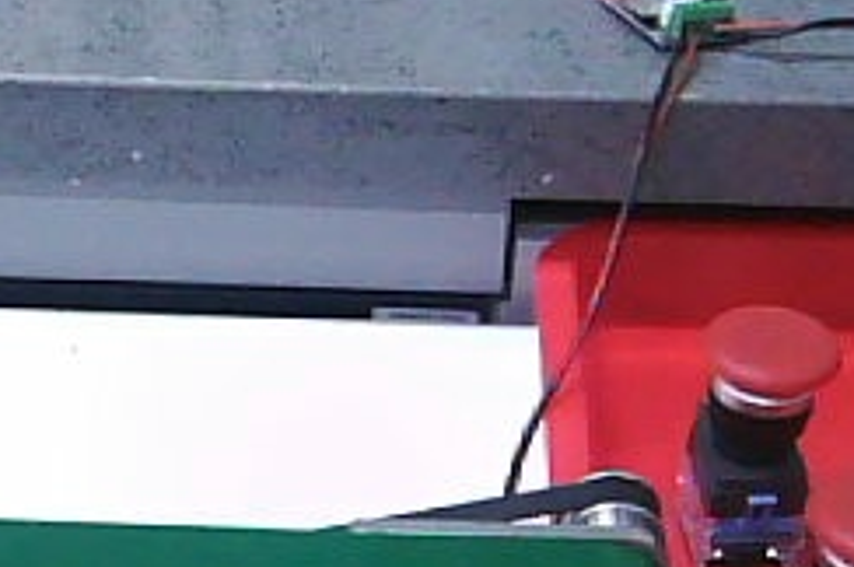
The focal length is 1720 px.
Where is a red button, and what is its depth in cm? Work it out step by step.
Position in the image: (768, 348)
Opposite edges: (708, 353), (838, 353)
Size in the image = 838 - 708 = 130 px
Physical size ≈ 3.5 cm
Depth = focal length × physical size / size in the image = 1720 × 3.5 / 130 = 46.3 cm
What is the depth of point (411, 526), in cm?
43.0
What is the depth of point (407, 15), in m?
0.598
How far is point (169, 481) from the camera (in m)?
0.555
